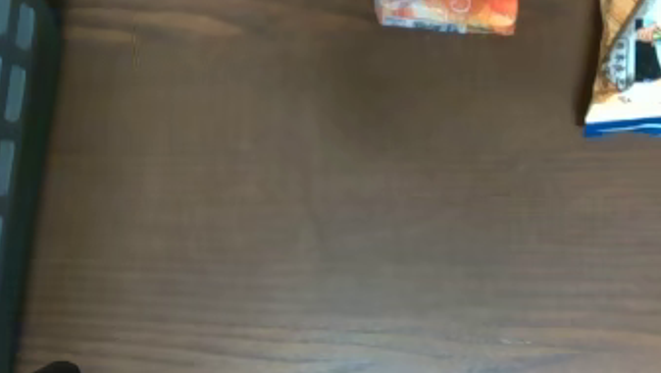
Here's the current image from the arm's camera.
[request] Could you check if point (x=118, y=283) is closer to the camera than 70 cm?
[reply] Yes.
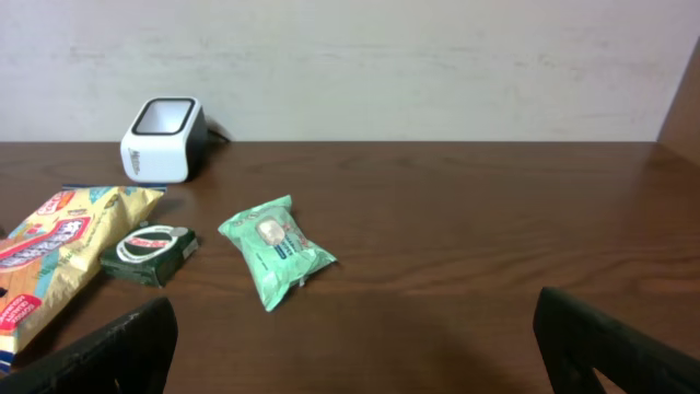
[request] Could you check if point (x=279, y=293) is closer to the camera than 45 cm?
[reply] Yes.
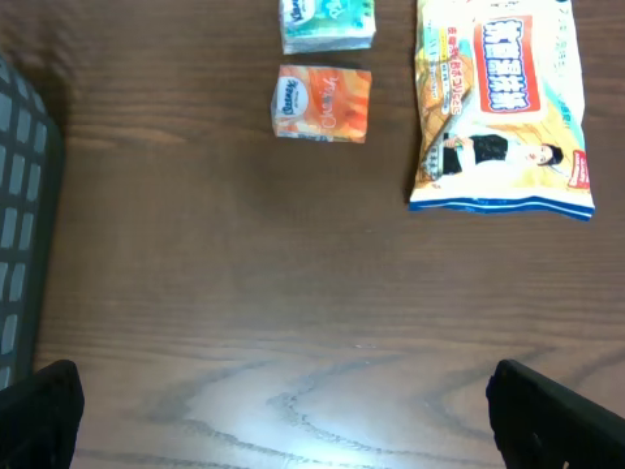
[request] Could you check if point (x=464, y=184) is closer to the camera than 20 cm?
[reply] No.
